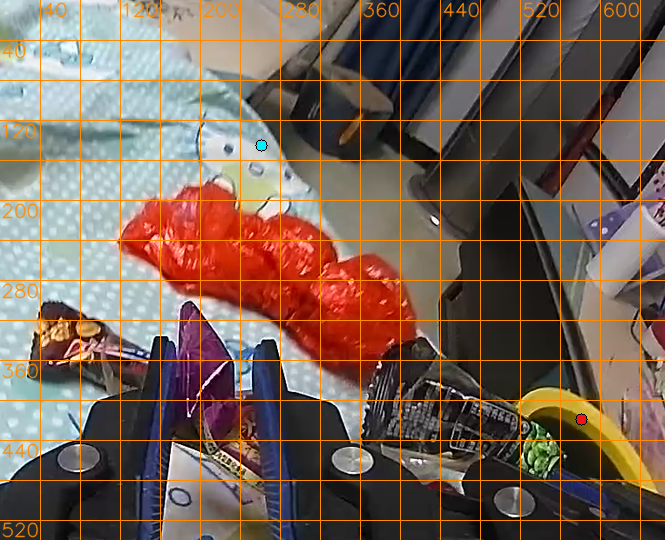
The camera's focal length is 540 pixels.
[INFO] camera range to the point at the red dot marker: 496 millimetres.
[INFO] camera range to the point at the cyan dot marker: 364 millimetres.
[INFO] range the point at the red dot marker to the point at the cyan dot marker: 416 millimetres.
